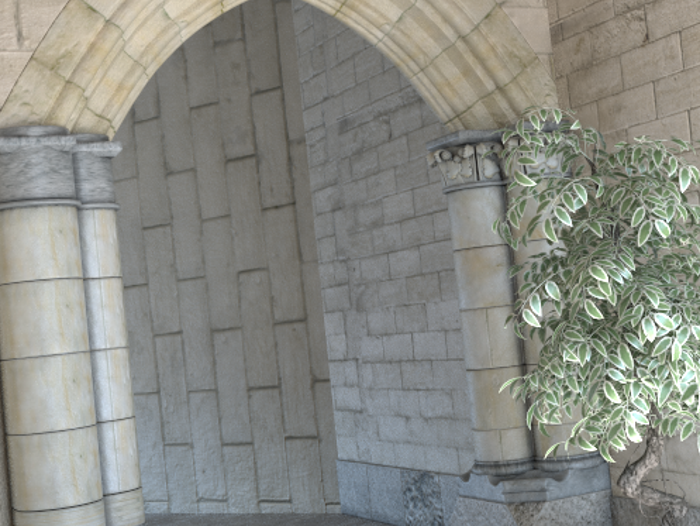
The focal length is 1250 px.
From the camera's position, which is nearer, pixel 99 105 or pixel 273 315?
pixel 99 105

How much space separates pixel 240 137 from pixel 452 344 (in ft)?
7.58

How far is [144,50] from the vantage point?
4.31 metres

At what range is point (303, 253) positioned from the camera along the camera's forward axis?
23.4ft

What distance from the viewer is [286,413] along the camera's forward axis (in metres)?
7.24

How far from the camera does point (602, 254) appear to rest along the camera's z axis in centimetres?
331

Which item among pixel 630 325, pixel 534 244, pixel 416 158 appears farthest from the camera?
pixel 416 158

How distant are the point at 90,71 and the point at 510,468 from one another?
6.88 feet

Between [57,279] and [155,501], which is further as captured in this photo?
[155,501]

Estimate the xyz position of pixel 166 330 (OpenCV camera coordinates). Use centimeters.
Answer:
(-113, 42, 781)

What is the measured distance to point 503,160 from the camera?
475cm

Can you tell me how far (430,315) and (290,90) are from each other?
1.91m

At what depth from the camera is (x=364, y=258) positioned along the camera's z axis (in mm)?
6516

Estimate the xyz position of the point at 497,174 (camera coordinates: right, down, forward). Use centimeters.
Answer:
(57, -34, 476)

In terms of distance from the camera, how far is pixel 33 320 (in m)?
3.88

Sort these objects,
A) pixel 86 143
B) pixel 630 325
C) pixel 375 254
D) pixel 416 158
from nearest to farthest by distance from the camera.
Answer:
1. pixel 630 325
2. pixel 86 143
3. pixel 416 158
4. pixel 375 254

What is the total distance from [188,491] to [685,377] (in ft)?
16.4

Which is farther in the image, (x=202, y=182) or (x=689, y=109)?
(x=202, y=182)

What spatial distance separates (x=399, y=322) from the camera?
6.20 meters

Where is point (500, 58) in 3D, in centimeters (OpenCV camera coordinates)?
(57, -78, 471)

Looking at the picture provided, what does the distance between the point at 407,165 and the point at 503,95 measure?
1.27 m

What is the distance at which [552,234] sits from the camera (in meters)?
3.36

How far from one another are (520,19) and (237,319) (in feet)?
10.7
